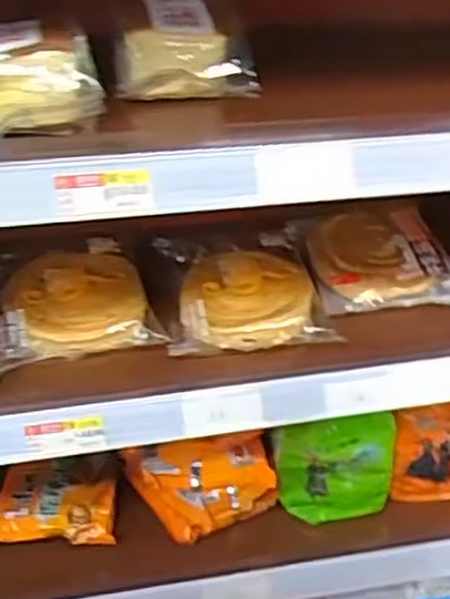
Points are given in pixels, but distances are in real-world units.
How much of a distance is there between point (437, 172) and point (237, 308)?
0.758 feet

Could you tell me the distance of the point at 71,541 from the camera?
86.8 centimetres

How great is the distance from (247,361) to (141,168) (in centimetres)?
23.4

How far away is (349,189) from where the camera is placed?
0.585m

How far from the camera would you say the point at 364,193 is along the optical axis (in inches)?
23.17

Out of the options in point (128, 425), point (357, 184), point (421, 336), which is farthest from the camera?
point (421, 336)

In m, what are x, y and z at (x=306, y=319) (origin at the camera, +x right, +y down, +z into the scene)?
(0.075, 0.018, 0.737)

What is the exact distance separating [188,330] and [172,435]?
0.325 feet

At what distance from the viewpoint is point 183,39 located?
59.2cm

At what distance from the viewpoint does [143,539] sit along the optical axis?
880mm

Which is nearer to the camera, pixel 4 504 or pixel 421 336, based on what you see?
pixel 421 336

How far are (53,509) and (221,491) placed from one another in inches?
7.41

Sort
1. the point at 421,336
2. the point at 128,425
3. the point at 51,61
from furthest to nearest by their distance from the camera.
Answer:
1. the point at 421,336
2. the point at 128,425
3. the point at 51,61

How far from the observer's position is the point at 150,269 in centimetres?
82.3

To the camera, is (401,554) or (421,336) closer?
(421,336)

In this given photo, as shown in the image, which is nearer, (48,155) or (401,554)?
(48,155)

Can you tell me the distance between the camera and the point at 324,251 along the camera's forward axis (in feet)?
2.706

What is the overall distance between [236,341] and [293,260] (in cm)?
12.0

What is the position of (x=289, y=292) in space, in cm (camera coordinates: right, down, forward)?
(6.1, -0.6, 75.3)

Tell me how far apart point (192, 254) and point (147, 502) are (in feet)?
0.936

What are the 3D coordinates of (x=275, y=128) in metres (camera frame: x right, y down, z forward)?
(0.036, -0.121, 0.564)

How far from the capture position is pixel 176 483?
0.845 metres

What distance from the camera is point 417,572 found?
2.931ft
